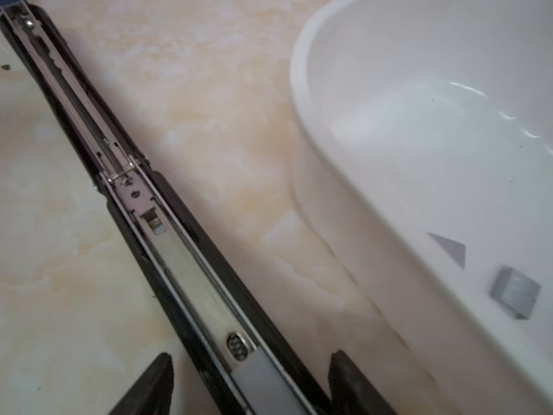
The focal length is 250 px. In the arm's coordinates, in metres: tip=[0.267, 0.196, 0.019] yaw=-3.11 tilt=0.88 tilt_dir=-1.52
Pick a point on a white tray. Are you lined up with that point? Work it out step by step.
White tray: at (303, 97)
Spot straight below the gripper: (246, 365)
Gap right in the image: about 0.019 m
Gap up in the image: about 0.070 m
Image right, in the arm's axes = (cos(yaw), sin(yaw)) = (cos(-3.11), sin(-3.11)) = (-1.000, -0.032)
Image up, in the arm's axes = (-sin(yaw), cos(yaw)) = (0.032, -1.000)
Move = gap right * image right + gap up * image up = 0.019 * (-1.000, -0.032) + 0.070 * (0.032, -1.000) = (-0.017, -0.071) m
New position = tip + move = (0.267, 0.196) + (-0.017, -0.071) = (0.250, 0.125) m
Distance to move = sqrt((-0.017)^2 + (-0.071)^2) = 0.073 m
Lined up (within 0.02 m)? 0.073 >= 0.02, so no
